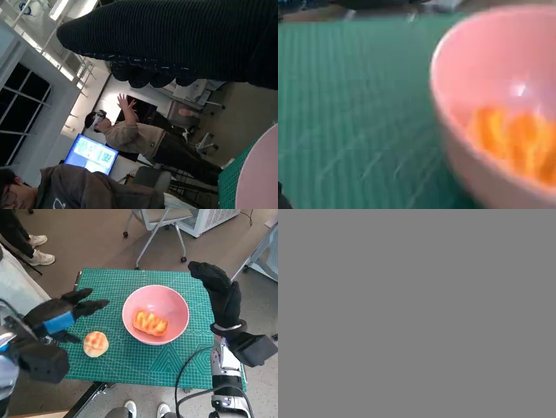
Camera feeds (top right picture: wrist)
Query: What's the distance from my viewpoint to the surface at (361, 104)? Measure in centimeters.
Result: 38.8 cm
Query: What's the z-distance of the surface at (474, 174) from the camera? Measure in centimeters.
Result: 25.0 cm
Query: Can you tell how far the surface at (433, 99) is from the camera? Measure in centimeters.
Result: 26.4 cm
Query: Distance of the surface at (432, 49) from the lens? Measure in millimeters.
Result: 460 mm
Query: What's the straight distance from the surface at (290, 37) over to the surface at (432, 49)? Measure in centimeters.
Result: 15.7 cm
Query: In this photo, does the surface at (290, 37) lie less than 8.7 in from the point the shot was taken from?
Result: No
